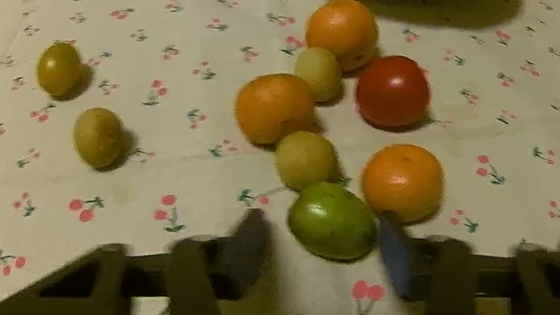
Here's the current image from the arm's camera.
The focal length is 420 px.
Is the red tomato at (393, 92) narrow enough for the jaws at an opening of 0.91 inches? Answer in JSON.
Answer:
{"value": false}
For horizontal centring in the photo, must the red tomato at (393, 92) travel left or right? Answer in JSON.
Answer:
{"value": "left"}
